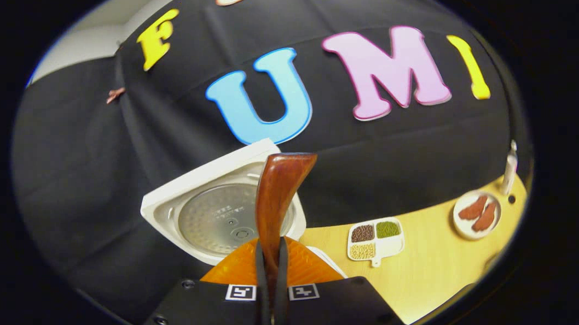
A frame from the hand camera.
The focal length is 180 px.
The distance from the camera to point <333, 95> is 18 in.
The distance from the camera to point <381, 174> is 20 in.
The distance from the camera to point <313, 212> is 24 in.
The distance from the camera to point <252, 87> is 19 in.
